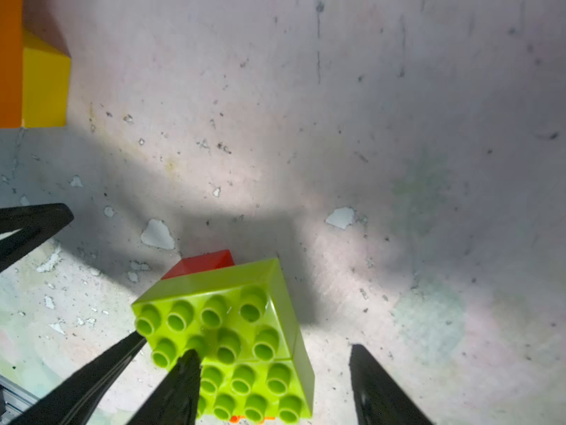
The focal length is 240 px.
What's the distance to the spot at pixel (76,294) from the camera position (inches)? Round it.
6 inches or so.
the depth at the spot at pixel (238,135) (inches)? Round it.
Around 4 inches.
What is the depth value of the spot at pixel (224,299) (inches)? Round it.
Close to 3 inches.
How far apart, point to point, are the spot at pixel (380,185) and the spot at pixel (540,183) (inches)? Round it.
My estimate is 2 inches.
How much distance separates the camera from the spot at pixel (253,162) (inches)? Round it.
The depth is 4 inches.
The spot at pixel (504,85) to the spot at pixel (76,294), how far (inches)? Round it.
Close to 10 inches.
Estimate the camera's range to the spot at pixel (504,85). Answer in inches. Round it.
3 inches or so.
What's the distance to the spot at pixel (380,185) from the camera position (inches)? Round it.
About 4 inches.
